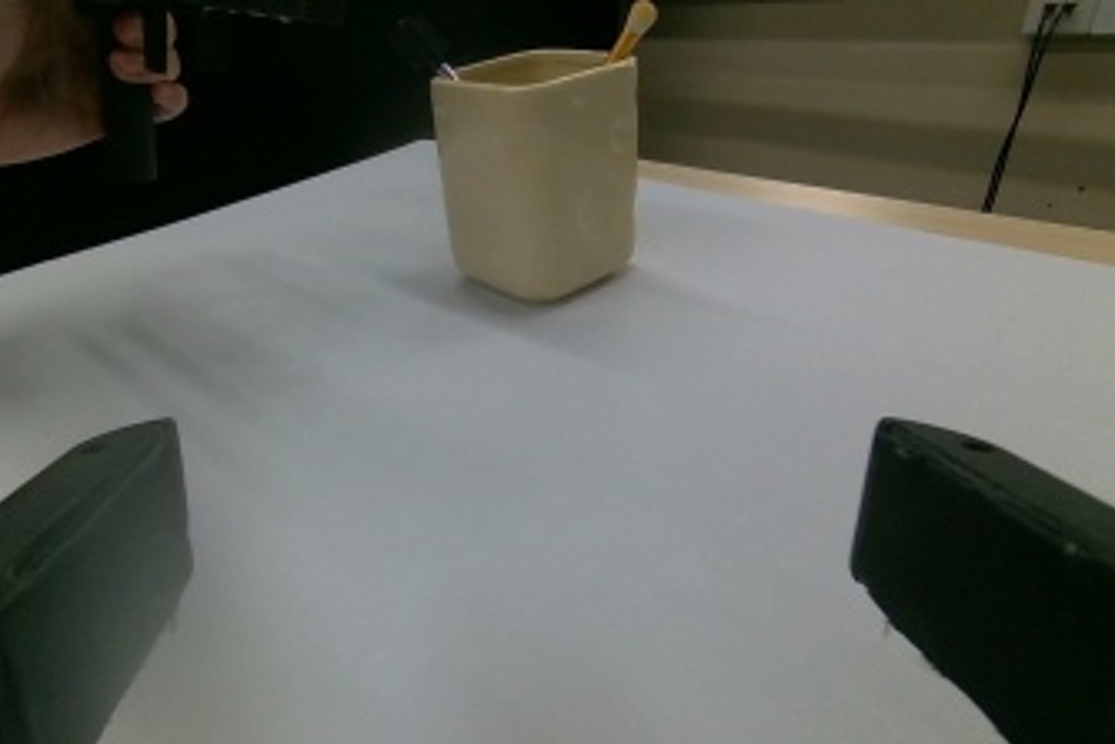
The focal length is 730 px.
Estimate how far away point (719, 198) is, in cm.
48.2
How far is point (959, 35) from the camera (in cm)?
119.4
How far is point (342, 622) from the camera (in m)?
0.22
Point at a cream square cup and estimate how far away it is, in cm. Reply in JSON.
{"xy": [539, 111], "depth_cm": 32.3}
